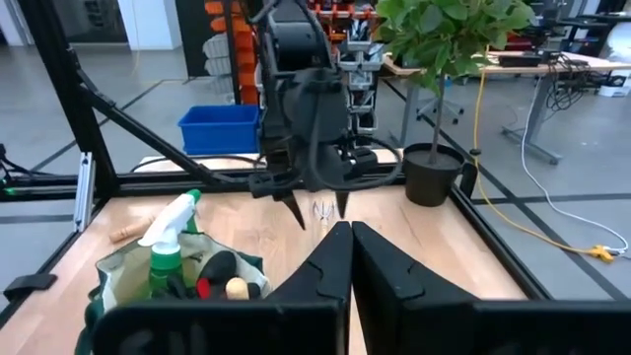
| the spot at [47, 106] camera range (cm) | 360.3 |
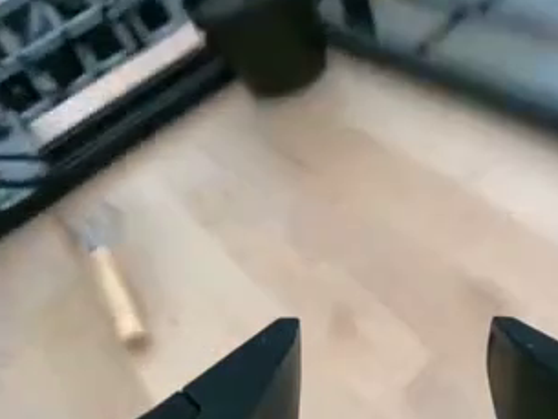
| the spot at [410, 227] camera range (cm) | 37.7 |
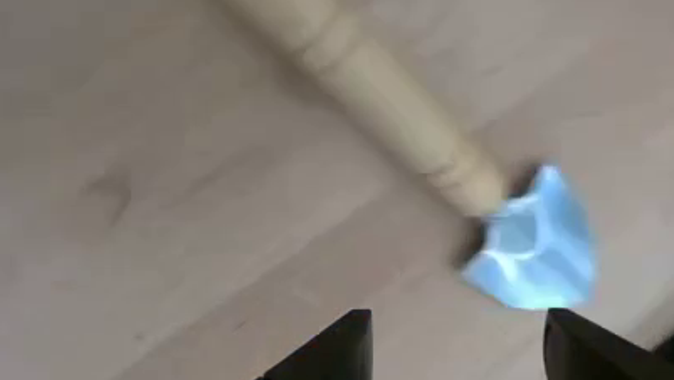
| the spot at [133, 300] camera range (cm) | 15.2 |
